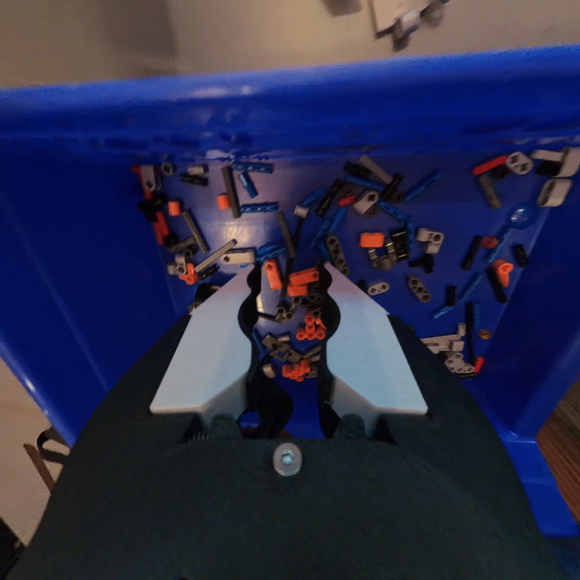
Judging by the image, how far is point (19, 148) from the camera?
9.4 centimetres

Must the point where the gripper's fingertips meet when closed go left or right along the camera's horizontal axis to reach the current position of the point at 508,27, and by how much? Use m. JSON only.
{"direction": "right", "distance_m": 0.106}

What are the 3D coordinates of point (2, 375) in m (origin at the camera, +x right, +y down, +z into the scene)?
(-0.314, 0.094, 0.266)

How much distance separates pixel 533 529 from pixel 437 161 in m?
0.162

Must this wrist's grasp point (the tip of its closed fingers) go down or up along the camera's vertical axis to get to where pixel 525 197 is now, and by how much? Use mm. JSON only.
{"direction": "up", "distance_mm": 42}

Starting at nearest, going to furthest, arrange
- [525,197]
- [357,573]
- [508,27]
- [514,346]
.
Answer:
[357,573]
[508,27]
[525,197]
[514,346]

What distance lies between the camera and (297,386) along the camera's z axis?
226 millimetres

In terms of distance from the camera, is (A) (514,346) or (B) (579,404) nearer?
(A) (514,346)

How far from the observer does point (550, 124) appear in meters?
0.086

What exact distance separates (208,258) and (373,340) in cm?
13.6

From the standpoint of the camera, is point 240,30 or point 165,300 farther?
point 165,300

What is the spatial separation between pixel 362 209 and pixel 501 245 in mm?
97

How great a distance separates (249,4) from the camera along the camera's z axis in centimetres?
12.0

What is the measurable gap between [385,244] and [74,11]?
214 millimetres

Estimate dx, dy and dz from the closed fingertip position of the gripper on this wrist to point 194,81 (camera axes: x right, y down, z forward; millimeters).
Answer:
(-21, -31, -98)

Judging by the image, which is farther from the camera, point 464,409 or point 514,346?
point 514,346

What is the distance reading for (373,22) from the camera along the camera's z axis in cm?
12.1

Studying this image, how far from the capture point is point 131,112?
62 millimetres

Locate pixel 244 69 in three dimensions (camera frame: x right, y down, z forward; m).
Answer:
(-0.025, -0.120, 0.132)

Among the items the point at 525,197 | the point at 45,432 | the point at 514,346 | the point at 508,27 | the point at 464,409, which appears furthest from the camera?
the point at 45,432

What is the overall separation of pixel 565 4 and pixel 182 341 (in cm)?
22.5

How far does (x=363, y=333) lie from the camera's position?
3.32 inches

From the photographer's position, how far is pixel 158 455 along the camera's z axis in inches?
2.07

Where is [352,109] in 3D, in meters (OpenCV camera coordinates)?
(0.017, -0.049, 0.067)

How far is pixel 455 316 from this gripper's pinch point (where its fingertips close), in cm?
14.2

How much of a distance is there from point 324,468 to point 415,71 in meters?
0.083

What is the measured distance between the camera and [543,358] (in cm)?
15.8
